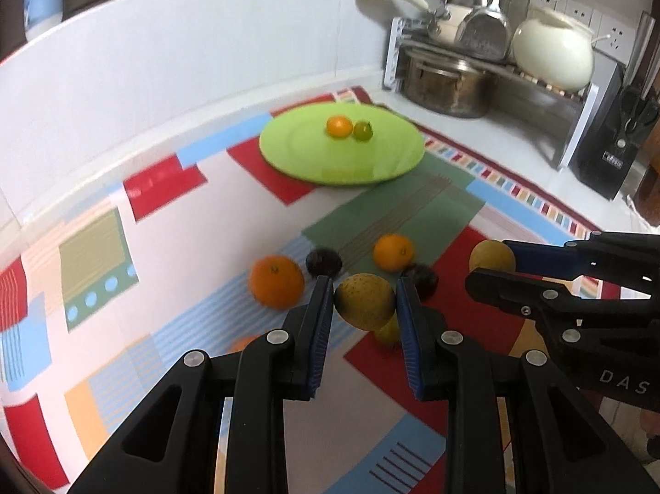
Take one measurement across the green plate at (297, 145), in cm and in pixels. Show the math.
True span ≈ 21.4 cm
Opposite edges: (260, 138), (423, 149)
Span in the image = sqrt((423 - 260)^2 + (149 - 138)^2) = 163 px
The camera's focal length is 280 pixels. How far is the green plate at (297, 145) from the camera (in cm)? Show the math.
Depth = focal length * true span / span in the image = 280 * 21.4 / 163 = 36.8 cm
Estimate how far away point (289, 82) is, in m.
0.42
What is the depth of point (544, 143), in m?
0.49
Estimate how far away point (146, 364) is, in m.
0.14
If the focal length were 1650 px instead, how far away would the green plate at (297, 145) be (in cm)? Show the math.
Depth = focal length * true span / span in the image = 1650 * 21.4 / 163 = 216.6 cm
